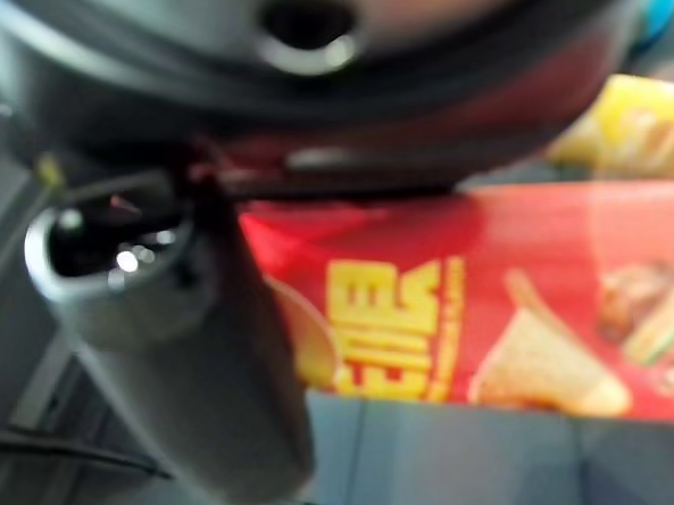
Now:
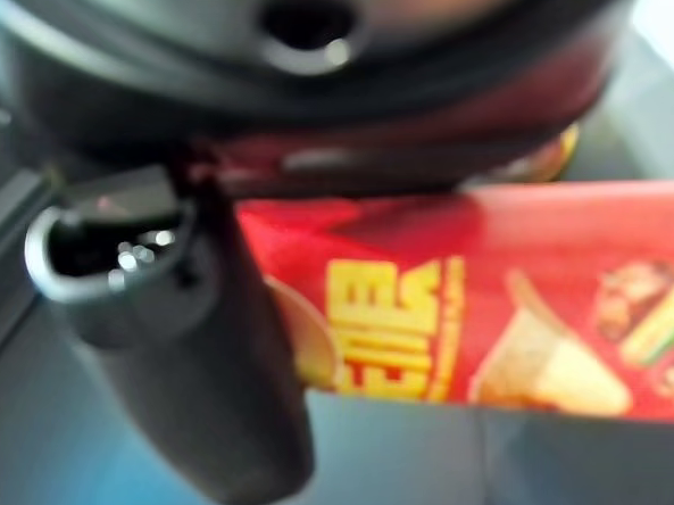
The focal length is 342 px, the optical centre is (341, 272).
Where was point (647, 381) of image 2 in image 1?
moved
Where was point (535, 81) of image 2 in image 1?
on the gripper
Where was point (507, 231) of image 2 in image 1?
moved
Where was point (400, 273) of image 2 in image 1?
moved
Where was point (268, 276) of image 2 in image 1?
moved
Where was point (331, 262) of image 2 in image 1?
moved
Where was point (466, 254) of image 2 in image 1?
moved
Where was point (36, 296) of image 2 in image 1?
hidden
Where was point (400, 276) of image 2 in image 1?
moved
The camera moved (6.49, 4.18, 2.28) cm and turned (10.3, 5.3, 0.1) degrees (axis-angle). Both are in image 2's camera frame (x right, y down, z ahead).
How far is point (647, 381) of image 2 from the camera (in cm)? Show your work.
Same point in image 1: it moved, so can't triangulate
Depth ~ 6.6 cm
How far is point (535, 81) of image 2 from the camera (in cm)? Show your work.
Same point in image 1: it moves with the camera, so can't triangulate
Depth ~ 4.5 cm
